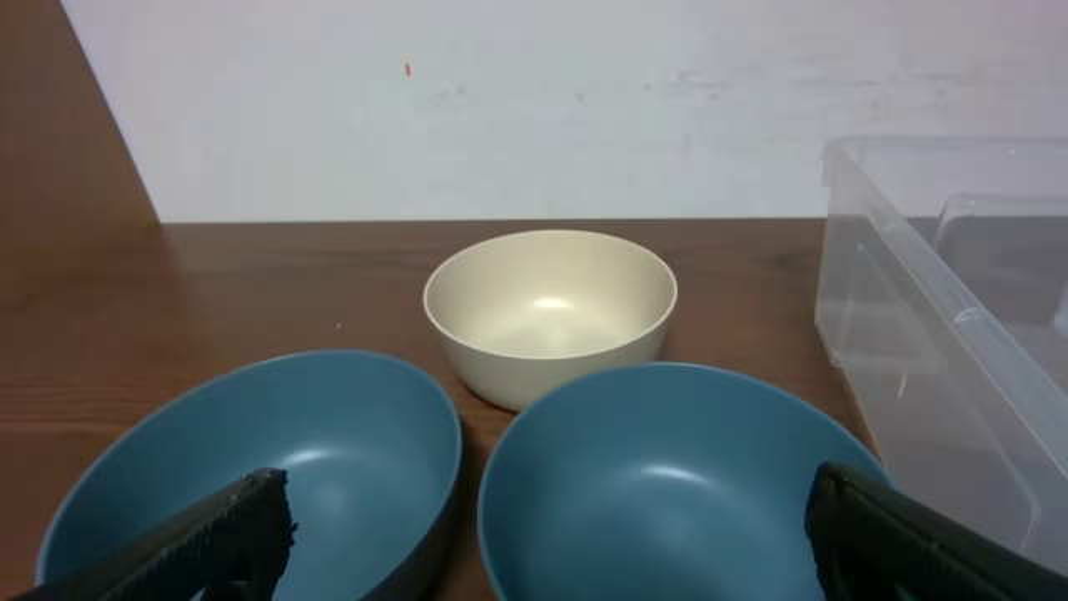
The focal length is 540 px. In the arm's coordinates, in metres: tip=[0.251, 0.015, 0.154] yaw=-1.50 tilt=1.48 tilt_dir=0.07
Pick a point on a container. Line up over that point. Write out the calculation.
Container: at (943, 272)
Going straight down, the gripper lands: below the picture
Error right in the picture ≈ 0.165 m
Error up in the picture ≈ 0.130 m
Picture right, in the arm's axes = (cos(yaw), sin(yaw)) = (cos(-1.50), sin(-1.50)) = (0.071, -0.997)
Picture up, in the arm's axes = (-sin(yaw), cos(yaw)) = (0.997, 0.071)
Move = error right · picture right + error up · picture up = 0.165 · (0.071, -0.997) + 0.130 · (0.997, 0.071) = (0.141, -0.155) m
New position = tip + move = (0.251, 0.015) + (0.141, -0.155) = (0.392, -0.140) m
Distance to move = √(0.141² + (-0.155)²) = 0.210 m
Lined up before the move (within 0.02 m)? 0.210 ≥ 0.02, so no
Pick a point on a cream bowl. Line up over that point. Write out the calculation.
Cream bowl: at (551, 299)
Going straight down, the gripper lands: below the picture
Error right in the picture ≈ 0.008 m
Error up in the picture ≈ 0.323 m
Picture right, in the arm's axes = (cos(yaw), sin(yaw)) = (cos(-1.50), sin(-1.50)) = (0.071, -0.997)
Picture up, in the arm's axes = (-sin(yaw), cos(yaw)) = (0.997, 0.071)
Move = error right · picture right + error up · picture up = 0.008 · (0.071, -0.997) + 0.323 · (0.997, 0.071) = (0.323, 0.015) m
New position = tip + move = (0.251, 0.015) + (0.323, 0.015) = (0.574, 0.030) m
Distance to move = √(0.323² + 0.015²) = 0.323 m
Lined up before the move (within 0.02 m)? 0.323 ≥ 0.02, so no
